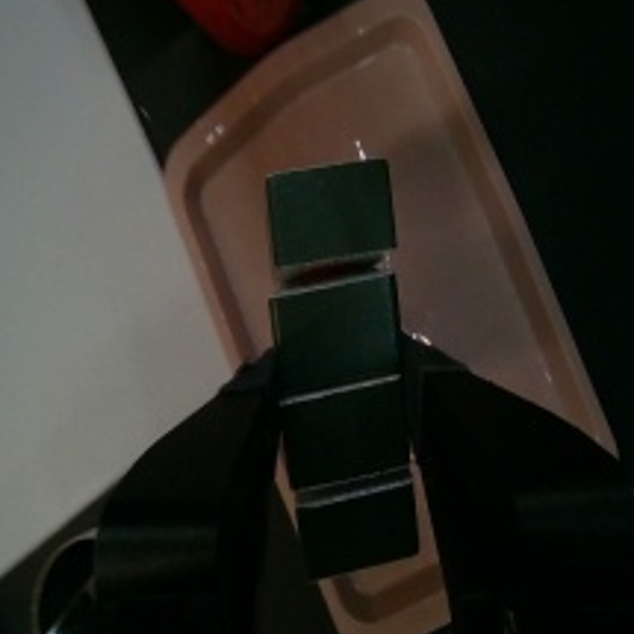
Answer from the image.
Give the depth of the flat pink tray at <485, 231> relative to the camera. Roughly is fine. Don't use digits.
Answer: Twenty-three centimetres
Please tell me the depth of the white cutting board at <42, 260> as seen from the camera. Roughly is fine. Don't use digits.
Answer: Twenty-four centimetres
Determine whether the surface at <479, 361> is positioned at a distance of less than 30 centimetres from the camera.
Answer: Yes
Length of the straight line joining the flat pink tray at <485, 231> and the white cutting board at <42, 260>? Roughly is fine. Don't use digits.
Answer: Twenty-three centimetres
In terms of distance to the camera, which is greater: the surface at <293, 275> or the surface at <86, 13>?
Answer: The surface at <86, 13>
Work out how far the surface at <48, 426> is from the camera's viewpoint. Roughly is fine. Don't use digits.
Answer: Twenty-four centimetres
I need the actual distance from the surface at <107, 461> to the surface at <293, 275>, not the on-screen one. Roughly is fine. Don't use digits.
Answer: Sixteen centimetres
